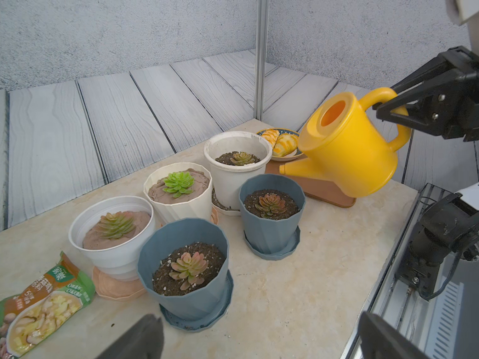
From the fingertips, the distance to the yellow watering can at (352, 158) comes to 25.1 centimetres.
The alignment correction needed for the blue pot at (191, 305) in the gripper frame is 9.2 centimetres left and 18.2 centimetres down.
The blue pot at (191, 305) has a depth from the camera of 31.1 centimetres.
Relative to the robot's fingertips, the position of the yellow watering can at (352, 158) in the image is higher.
